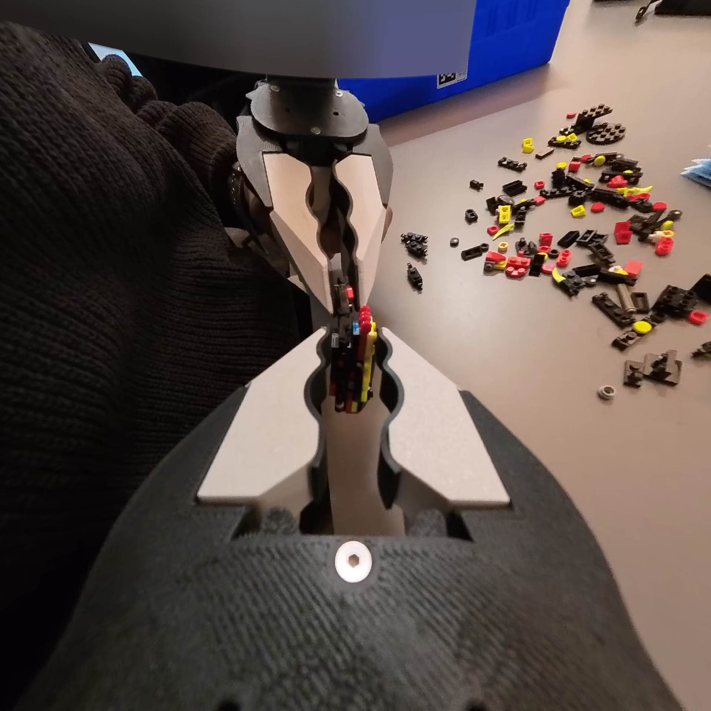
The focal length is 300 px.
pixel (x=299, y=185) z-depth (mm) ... 168
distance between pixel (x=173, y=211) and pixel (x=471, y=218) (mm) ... 247
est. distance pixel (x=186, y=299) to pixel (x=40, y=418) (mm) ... 103
